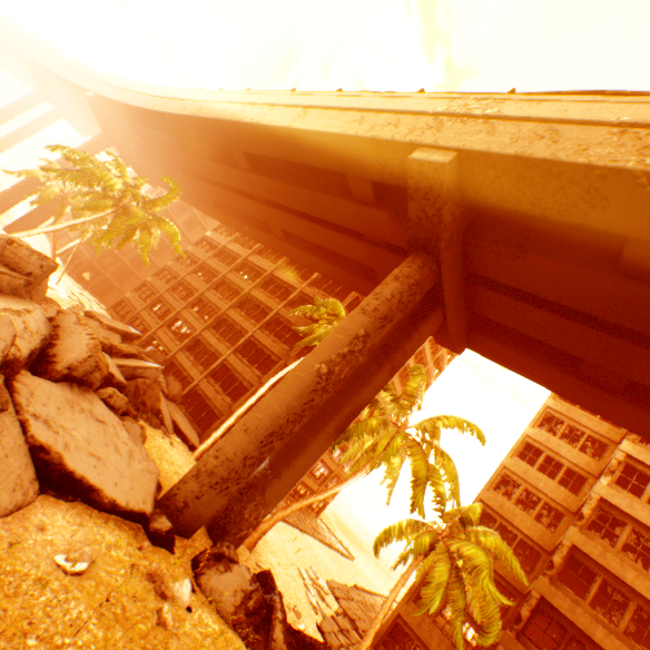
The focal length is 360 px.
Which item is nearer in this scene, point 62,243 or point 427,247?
point 427,247

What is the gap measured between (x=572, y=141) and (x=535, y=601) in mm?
20001

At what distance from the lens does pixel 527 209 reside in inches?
459

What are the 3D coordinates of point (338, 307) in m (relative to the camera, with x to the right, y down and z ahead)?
(0.86, -1.03, 21.40)

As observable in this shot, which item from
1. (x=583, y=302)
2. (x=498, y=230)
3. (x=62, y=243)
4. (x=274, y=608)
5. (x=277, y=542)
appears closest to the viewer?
(x=274, y=608)

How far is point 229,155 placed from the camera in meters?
28.3

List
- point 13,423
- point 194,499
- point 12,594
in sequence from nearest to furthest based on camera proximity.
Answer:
point 12,594
point 13,423
point 194,499

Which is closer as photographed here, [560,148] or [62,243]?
[560,148]

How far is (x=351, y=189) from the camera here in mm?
18419

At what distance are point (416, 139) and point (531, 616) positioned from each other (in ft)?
72.6

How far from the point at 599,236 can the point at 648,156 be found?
359cm

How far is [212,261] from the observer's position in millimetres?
41343

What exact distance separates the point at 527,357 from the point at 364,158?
12031 millimetres

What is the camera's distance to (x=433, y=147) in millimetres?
12674

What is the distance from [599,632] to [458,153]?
21.4 meters

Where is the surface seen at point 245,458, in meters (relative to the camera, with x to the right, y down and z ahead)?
(-2.63, 4.42, 11.80)

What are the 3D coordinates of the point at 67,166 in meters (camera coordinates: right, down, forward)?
(-29.35, -18.08, 41.79)

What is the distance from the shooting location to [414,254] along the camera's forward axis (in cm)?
1479

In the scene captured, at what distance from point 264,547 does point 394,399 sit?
32.6ft

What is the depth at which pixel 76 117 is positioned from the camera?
58.2 metres

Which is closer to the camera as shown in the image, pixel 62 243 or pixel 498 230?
pixel 498 230

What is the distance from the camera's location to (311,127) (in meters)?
17.3

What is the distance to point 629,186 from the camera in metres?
9.07
